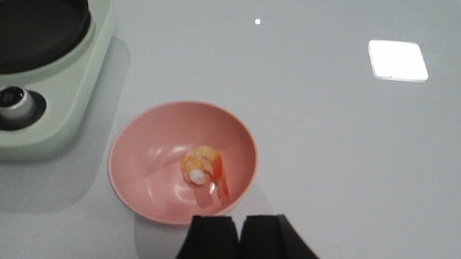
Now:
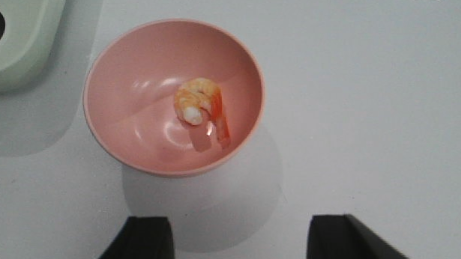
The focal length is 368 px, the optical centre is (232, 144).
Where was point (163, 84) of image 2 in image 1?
[172, 151]
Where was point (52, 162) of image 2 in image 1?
[75, 218]
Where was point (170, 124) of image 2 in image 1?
[178, 184]
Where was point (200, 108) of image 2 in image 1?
[204, 171]
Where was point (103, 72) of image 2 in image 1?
[125, 141]
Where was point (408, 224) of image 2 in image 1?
out of view
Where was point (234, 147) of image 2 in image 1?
[233, 201]
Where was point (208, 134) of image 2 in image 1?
[210, 192]
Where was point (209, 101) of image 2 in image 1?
[211, 165]
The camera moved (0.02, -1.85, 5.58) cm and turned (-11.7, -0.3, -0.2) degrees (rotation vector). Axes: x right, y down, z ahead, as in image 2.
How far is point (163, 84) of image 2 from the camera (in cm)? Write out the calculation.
In image 1: (172, 151)
Lens distortion: small
With the camera's turn undone = (172, 151) rotated by (11.7, 0.3, 0.2) degrees = (173, 75)
Parallax in x = 173 - 163 = 10 px
Pixels from centre = 173 - 232 = -59 px
Depth = (focal length * move right - pixels from centre * move ahead) / parallax = (368 * 0.02 - (-59) * 5.58) / 10 = (7.36 - (-329.22)) / 10 = 336.58 / 10 = 33.7 cm
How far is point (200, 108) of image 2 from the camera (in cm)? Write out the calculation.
In image 1: (204, 171)
Lens distortion: small
With the camera's turn undone = (204, 171) rotated by (11.7, 0.3, 0.2) degrees = (206, 95)
Parallax in y = 95 - 108 = -13 px
Pixels from centre = 95 - 144 = -49 px
Depth = (focal length * move down - pixels from centre * move ahead) / parallax = (368 * (-1.85) - (-49) * 5.58) / (-13) = (-680.8 - (-273.42)) / (-13) = -407.38 / (-13) = 31.3 cm
